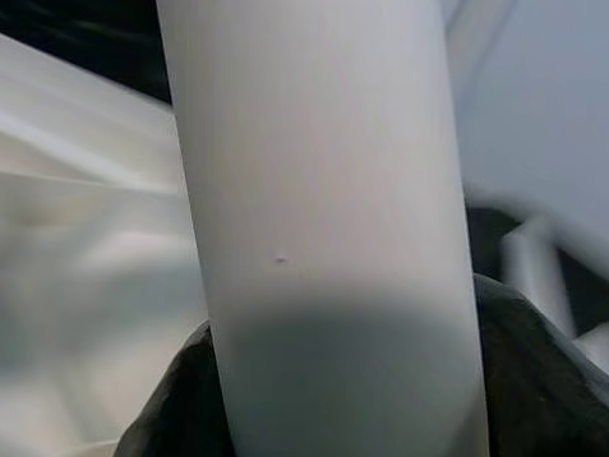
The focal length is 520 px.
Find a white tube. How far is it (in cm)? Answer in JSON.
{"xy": [307, 65], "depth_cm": 5.7}
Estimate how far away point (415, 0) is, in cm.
6.1
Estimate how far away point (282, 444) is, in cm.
6.2
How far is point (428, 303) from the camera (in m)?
0.062
